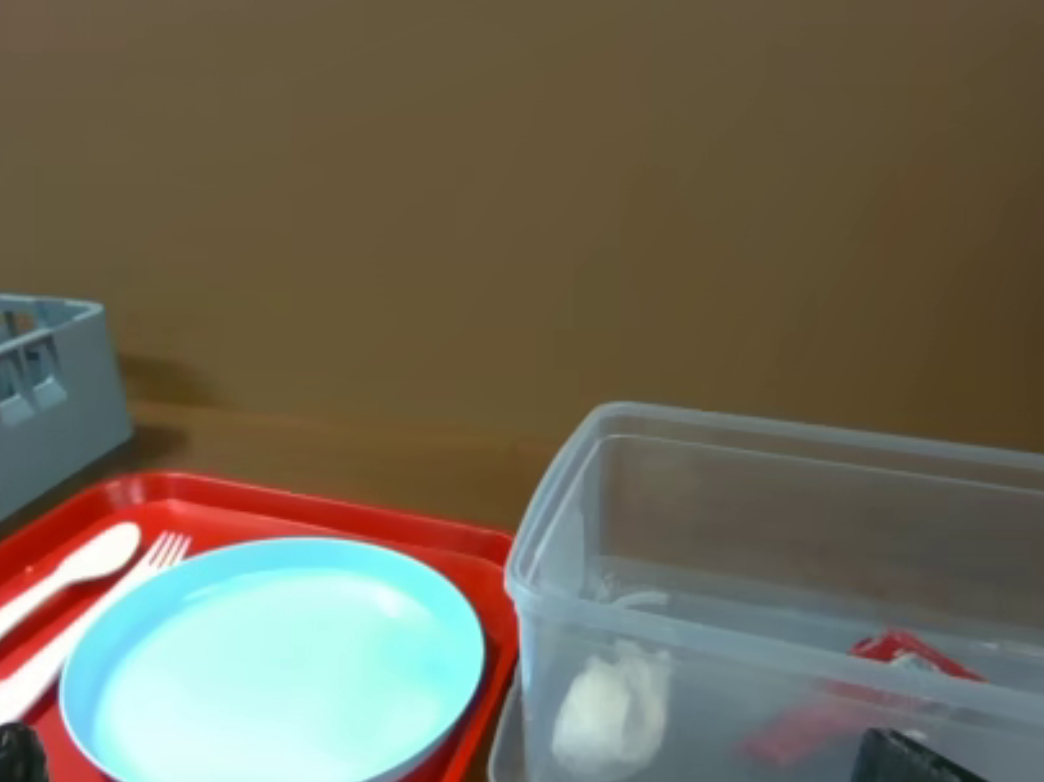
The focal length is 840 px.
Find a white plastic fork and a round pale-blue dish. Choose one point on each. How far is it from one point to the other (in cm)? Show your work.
White plastic fork: at (19, 693), depth ≈ 36.7 cm
Round pale-blue dish: at (268, 682), depth ≈ 37.8 cm
Offset across the image ≈ 10.8 cm
Depth offset = 37.8 − 36.7 = 1.1 cm
Distance = √(offset across the image² + depth offset²) = √(10.8² + 1.1²) = 10.9 cm
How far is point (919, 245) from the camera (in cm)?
50.8
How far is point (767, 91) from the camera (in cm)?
49.7
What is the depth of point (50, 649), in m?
0.393
